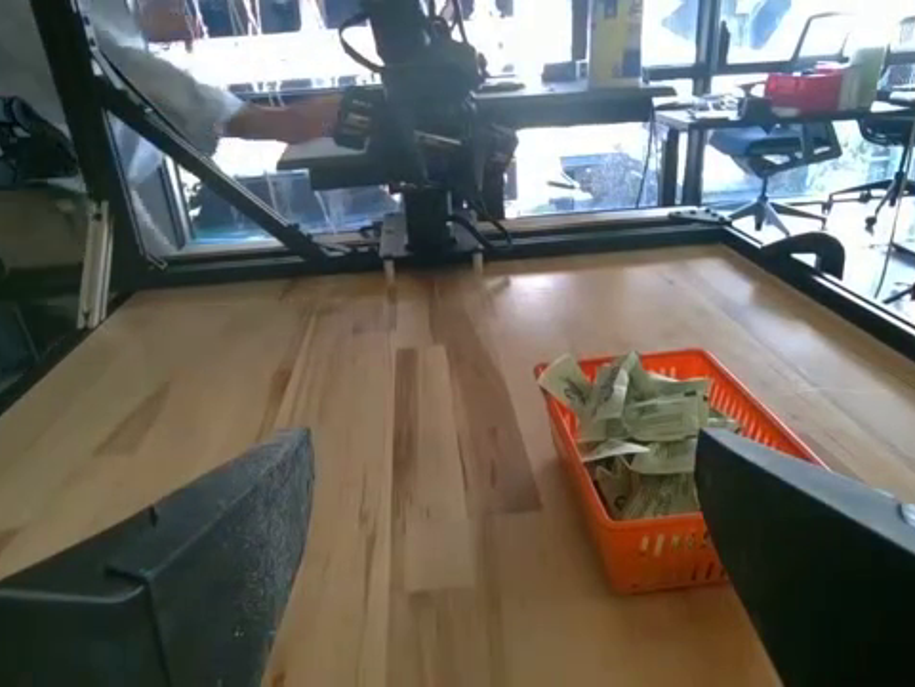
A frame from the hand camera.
Q: what's the forward distance to the small square orange plastic bin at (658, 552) from the fingertips along the gripper's pointing direction
Answer in centimeters.
A: 13.2 centimetres
Q: What side-to-side motion aligns the claw with the small square orange plastic bin? Answer in centimeters.
A: right by 8.2 centimetres
Q: In the gripper's camera frame: up or down to point at the small square orange plastic bin?
A: down
